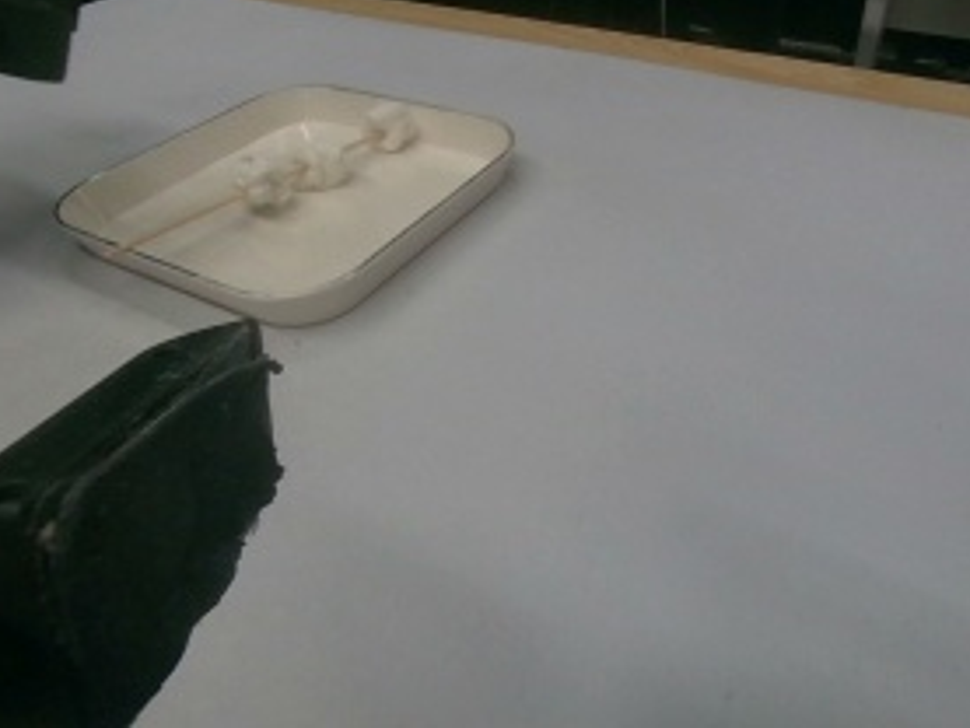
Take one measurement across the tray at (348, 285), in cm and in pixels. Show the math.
Actual size ~ 15.6 cm
Edges: (147, 279), (476, 115)
Apparent size = sqrt((476 - 147)**2 + (279 - 115)**2) = 368 px
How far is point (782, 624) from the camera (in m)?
0.174
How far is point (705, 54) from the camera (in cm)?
50.7
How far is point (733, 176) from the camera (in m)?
0.337
